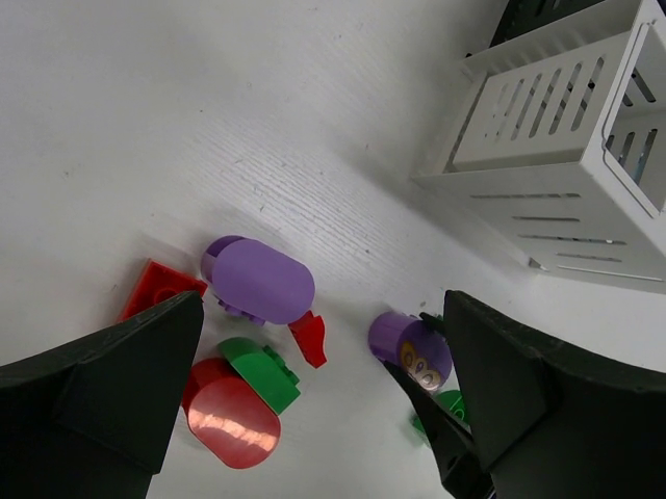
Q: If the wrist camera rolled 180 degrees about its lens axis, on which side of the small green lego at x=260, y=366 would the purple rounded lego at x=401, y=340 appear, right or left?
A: left
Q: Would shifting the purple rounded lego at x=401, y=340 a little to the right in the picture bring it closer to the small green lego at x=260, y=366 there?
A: no
